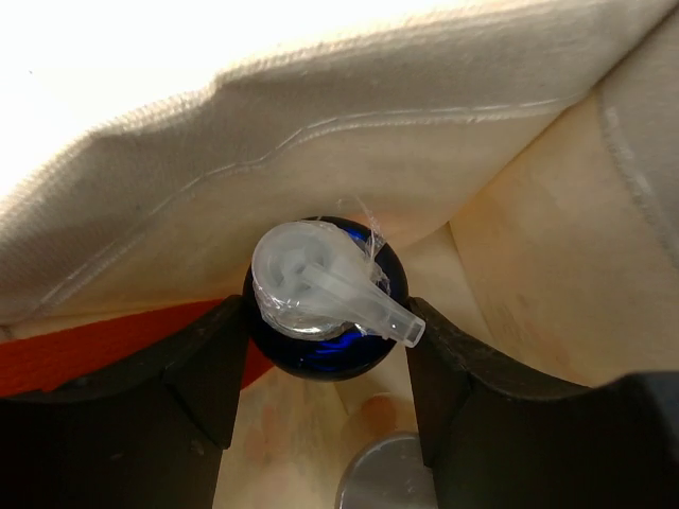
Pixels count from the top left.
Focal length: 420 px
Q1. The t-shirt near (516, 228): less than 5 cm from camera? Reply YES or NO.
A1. I don't see any t-shirt in this image.

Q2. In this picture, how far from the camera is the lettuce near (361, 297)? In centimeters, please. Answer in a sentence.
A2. The camera can't see the lettuce from here.

Q3. Find a grey round cap and give the pixel.
A3. (382, 477)

Q4. What's the distance from my viewpoint to pixel (140, 393)? In centimeters, please. Answer in a sentence.
A4. Pixel (140, 393) appears at a camera distance of 7.1 cm.

